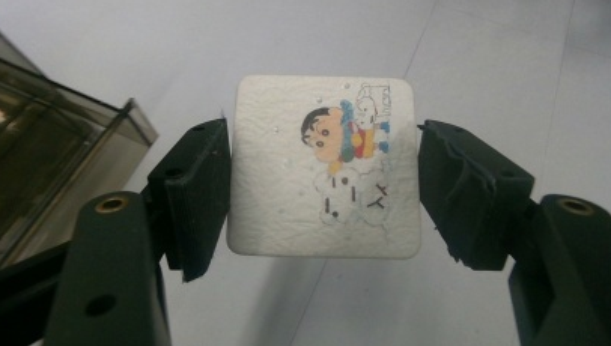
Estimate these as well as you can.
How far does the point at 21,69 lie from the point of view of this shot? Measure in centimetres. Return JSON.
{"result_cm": 13.7}
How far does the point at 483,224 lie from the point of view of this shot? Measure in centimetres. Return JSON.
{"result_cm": 7.1}
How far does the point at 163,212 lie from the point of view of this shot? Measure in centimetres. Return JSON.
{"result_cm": 7.1}
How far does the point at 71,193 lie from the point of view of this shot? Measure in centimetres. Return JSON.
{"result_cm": 17.6}
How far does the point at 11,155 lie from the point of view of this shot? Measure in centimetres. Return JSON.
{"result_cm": 18.0}
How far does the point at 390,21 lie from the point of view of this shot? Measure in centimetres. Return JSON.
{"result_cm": 23.3}
